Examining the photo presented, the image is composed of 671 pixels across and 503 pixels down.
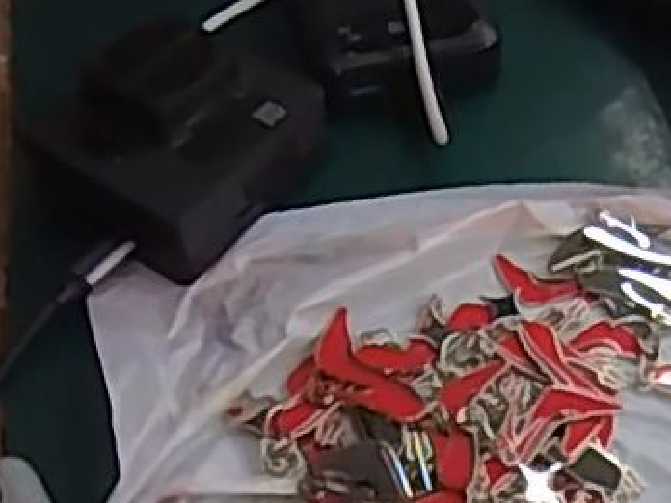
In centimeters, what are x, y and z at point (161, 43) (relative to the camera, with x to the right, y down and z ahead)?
(-5.9, -7.1, 40.7)

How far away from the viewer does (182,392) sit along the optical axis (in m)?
0.36

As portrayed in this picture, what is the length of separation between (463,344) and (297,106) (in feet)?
0.34

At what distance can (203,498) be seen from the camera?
0.34 meters

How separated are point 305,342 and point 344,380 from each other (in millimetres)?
18

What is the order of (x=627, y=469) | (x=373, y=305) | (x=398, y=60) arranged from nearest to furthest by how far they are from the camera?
(x=627, y=469) → (x=373, y=305) → (x=398, y=60)

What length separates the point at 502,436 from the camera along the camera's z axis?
13.32 inches

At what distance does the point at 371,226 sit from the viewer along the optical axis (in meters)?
0.41

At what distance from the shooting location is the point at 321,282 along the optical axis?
0.38m

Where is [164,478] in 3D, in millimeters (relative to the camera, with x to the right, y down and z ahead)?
(-48, 64, 343)

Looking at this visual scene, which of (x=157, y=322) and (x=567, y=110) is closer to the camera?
(x=157, y=322)

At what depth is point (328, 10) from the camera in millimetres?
435

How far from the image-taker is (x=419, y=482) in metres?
0.33

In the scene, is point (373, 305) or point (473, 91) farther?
point (473, 91)

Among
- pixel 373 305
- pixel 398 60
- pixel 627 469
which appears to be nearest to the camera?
pixel 627 469

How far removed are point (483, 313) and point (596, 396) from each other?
0.159 ft

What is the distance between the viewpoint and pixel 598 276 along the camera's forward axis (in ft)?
1.24

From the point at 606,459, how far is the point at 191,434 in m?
0.12

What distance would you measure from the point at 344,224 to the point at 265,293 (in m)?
0.04

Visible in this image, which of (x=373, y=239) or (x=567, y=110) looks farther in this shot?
(x=567, y=110)

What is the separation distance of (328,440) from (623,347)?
0.10 meters

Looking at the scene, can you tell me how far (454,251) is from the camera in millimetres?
384

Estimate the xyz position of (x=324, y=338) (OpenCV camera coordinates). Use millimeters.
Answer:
(-3, 27, 371)
